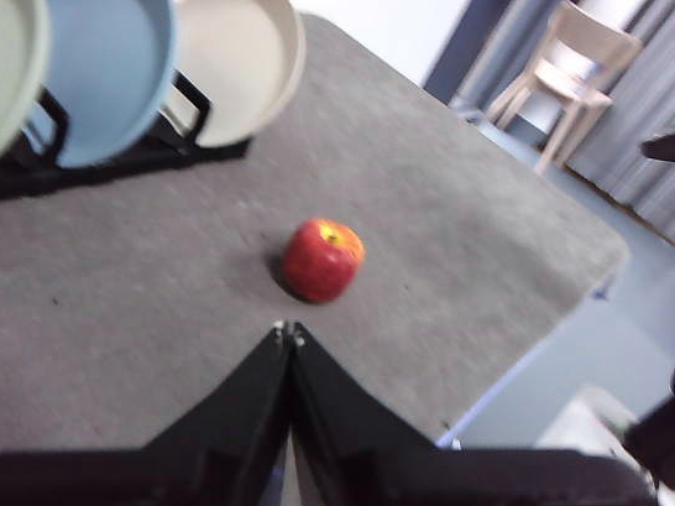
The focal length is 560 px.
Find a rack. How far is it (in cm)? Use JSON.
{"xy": [25, 172], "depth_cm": 48.3}
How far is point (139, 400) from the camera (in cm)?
38.6
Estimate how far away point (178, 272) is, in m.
0.489
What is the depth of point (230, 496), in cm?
6.8
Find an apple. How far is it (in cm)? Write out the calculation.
Location: (324, 253)
Endpoints: (300, 294), (342, 224)
Span in the image = √((342 − 300)² + (294 − 224)²) = 82 px
Actual span ≈ 7.6 cm
Depth = focal length × actual span ÷ span in the image = 560 × 7.6 ÷ 82 = 51.9 cm
